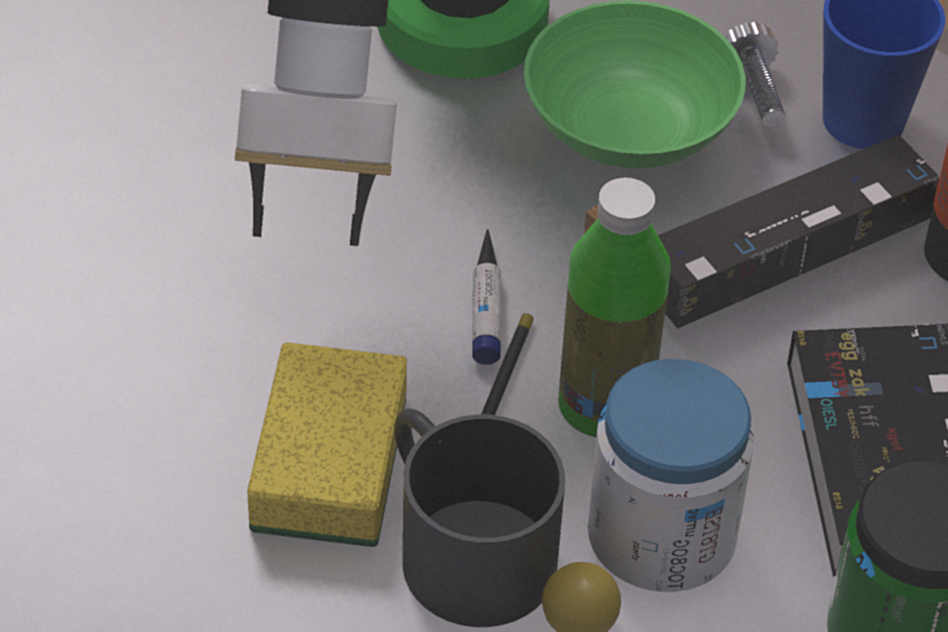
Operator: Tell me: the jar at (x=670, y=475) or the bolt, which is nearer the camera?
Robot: jar
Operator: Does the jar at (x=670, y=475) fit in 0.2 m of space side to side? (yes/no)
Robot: yes
